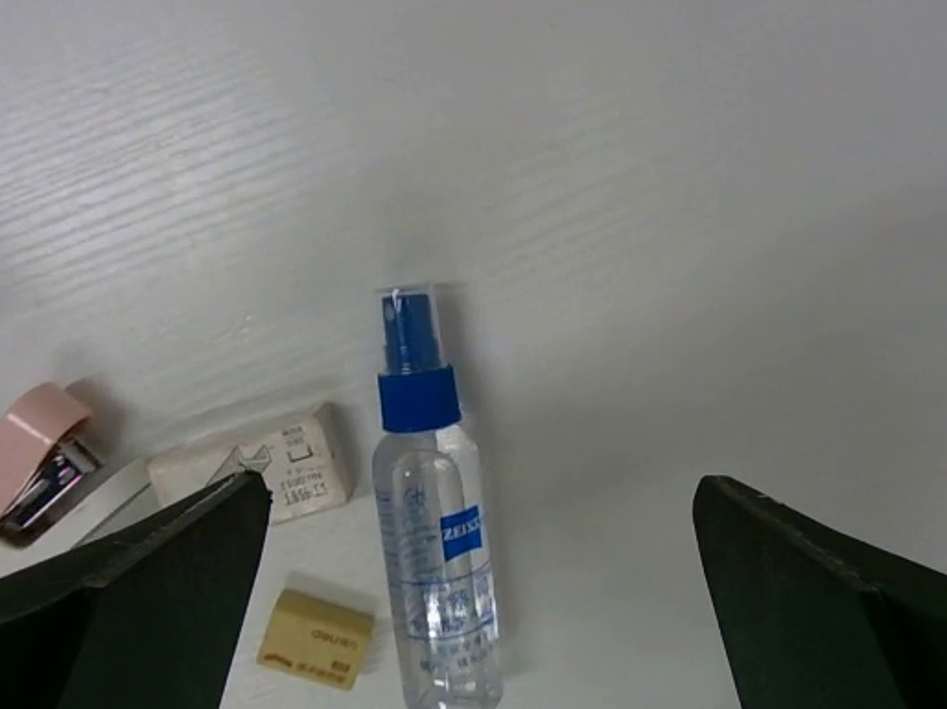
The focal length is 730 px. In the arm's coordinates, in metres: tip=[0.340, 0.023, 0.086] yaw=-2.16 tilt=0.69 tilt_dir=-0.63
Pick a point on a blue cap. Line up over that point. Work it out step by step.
Blue cap: at (419, 393)
Going straight down, the gripper lands at: (472, 414)
Error right in the image ≈ -0.015 m
Error up in the image ≈ 0.010 m
Image right, in the arm's axes = (cos(yaw), sin(yaw)) = (cos(-2.16), sin(-2.16)) = (-0.556, -0.831)
Image up, in the arm's axes = (-sin(yaw), cos(yaw)) = (0.831, -0.556)
Move = error right × image right + error up × image up = -0.015 × (-0.556, -0.831) + 0.010 × (0.831, -0.556) = (0.017, 0.007) m
New position = tip + move = (0.340, 0.023) + (0.017, 0.007) = (0.357, 0.030) m
Length of the move = √(0.017² + 0.007²) = 0.018 m
Lined up before moving (within 0.02 m)? 0.018 < 0.02, so yes
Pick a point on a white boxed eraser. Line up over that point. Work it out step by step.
White boxed eraser: at (295, 455)
Going straight down, the gripper lands at: (472, 414)
Error right in the image ≈ -0.052 m
Error up in the image ≈ -0.008 m
Image right, in the arm's axes = (cos(yaw), sin(yaw)) = (cos(-2.16), sin(-2.16)) = (-0.556, -0.831)
Image up, in the arm's axes = (-sin(yaw), cos(yaw)) = (0.831, -0.556)
Move = error right × image right + error up × image up = -0.052 × (-0.556, -0.831) + (-0.008) × (0.831, -0.556) = (0.022, 0.048) m
New position = tip + move = (0.340, 0.023) + (0.022, 0.048) = (0.362, 0.071) m
Length of the move = √(0.022² + 0.048²) = 0.053 m
Lined up before moving (within 0.02 m)? 0.053 ≥ 0.02, so no
